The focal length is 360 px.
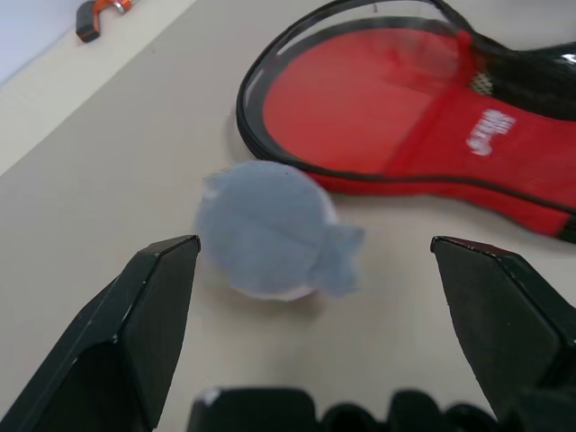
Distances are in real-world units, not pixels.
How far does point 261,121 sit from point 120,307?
20.1 cm

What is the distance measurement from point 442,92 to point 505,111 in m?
0.04

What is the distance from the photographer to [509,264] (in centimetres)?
7.3

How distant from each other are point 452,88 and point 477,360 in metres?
0.19

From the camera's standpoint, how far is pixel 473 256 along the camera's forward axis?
8.3 centimetres

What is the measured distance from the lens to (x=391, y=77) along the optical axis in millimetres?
241

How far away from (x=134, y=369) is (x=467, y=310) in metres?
0.07

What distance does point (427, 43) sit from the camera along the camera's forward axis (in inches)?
9.74

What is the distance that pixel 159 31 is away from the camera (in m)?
0.42

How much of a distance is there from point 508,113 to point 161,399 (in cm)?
22.3

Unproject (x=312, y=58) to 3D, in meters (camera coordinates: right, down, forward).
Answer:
(0.018, -0.119, 0.267)

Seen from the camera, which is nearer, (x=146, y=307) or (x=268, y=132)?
(x=146, y=307)

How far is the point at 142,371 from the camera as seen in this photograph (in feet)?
0.21

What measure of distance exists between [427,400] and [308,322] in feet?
0.34

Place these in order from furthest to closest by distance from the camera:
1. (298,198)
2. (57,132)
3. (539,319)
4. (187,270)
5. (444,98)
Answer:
(57,132) > (444,98) > (298,198) > (187,270) > (539,319)

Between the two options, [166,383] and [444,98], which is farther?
[444,98]

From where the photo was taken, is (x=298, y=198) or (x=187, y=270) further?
(x=298, y=198)

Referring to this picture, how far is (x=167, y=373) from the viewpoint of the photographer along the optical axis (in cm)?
7.5

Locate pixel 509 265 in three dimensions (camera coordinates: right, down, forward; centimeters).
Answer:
(4.5, 1.0, 7.3)

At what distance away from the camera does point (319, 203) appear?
149mm

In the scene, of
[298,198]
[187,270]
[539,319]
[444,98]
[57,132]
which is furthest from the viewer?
[57,132]

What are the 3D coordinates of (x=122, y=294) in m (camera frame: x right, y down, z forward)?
(-0.030, 0.014, 0.065)

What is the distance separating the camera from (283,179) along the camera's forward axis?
15.2 cm
